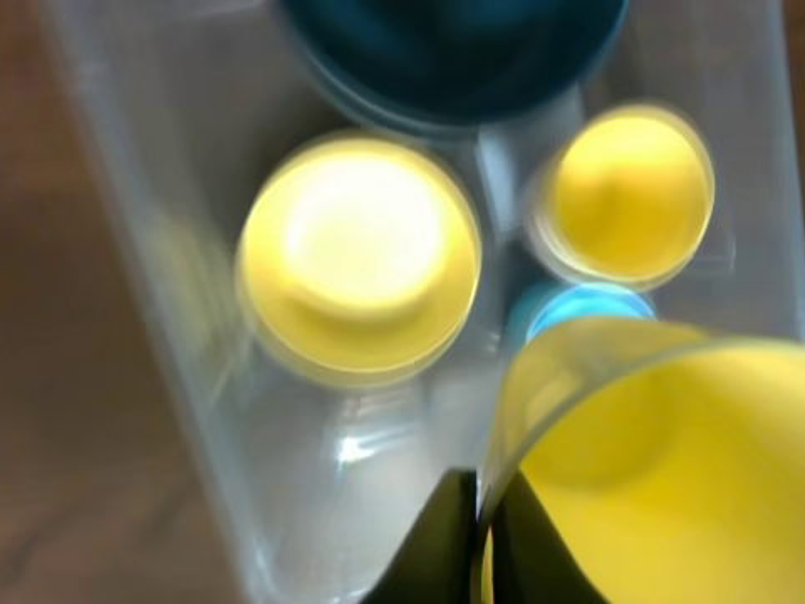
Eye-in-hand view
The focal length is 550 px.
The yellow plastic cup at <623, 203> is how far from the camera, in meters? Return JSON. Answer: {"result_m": 0.271}
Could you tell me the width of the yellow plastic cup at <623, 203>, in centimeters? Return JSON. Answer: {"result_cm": 8.8}
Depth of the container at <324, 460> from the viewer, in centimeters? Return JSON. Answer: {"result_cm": 36.7}
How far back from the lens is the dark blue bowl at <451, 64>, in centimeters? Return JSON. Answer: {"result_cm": 31.3}
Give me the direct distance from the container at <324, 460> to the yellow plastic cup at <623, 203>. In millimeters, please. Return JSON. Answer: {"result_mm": 253}
